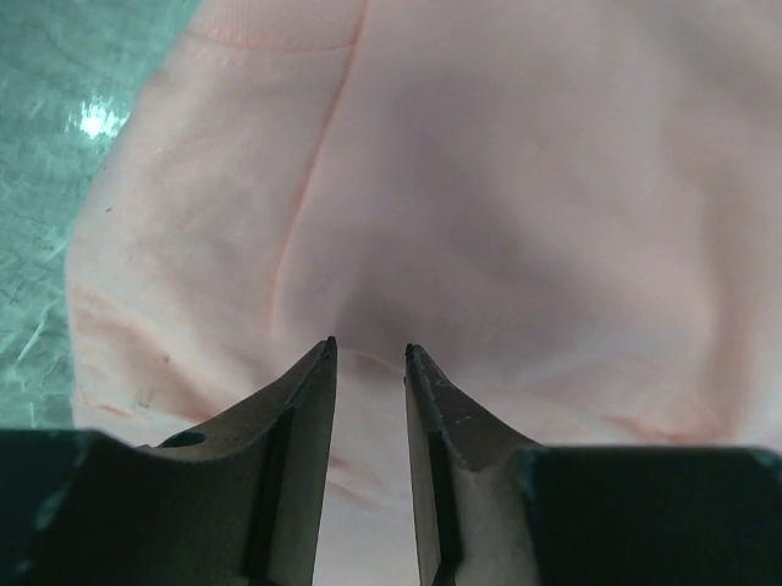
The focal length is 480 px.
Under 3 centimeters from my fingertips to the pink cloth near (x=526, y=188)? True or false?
false

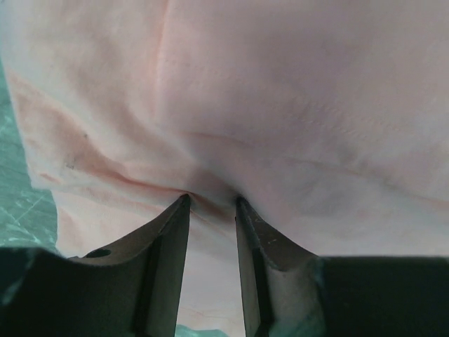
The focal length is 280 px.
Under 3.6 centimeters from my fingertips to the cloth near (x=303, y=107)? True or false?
false

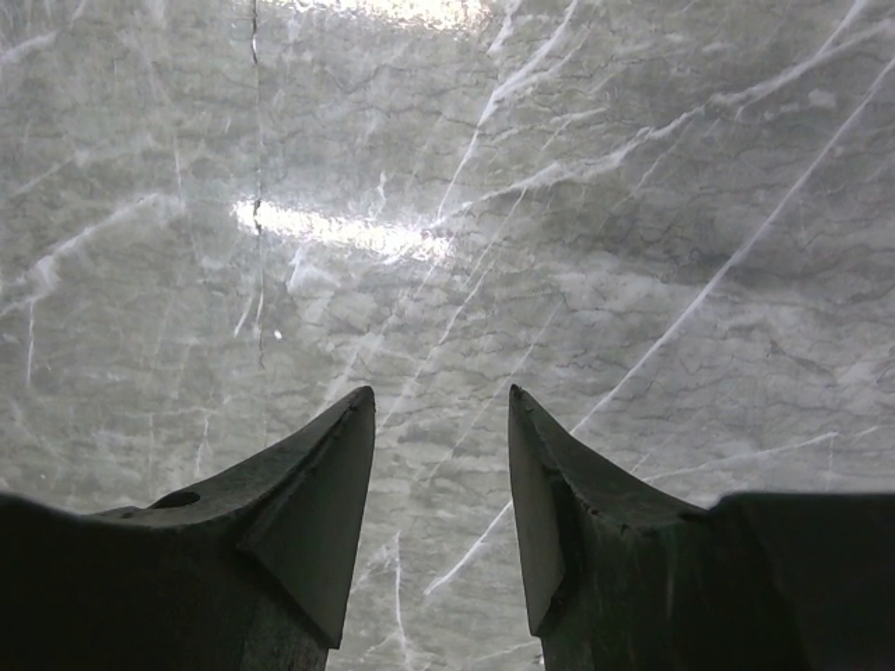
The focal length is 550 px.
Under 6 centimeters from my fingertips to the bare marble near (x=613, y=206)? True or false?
false

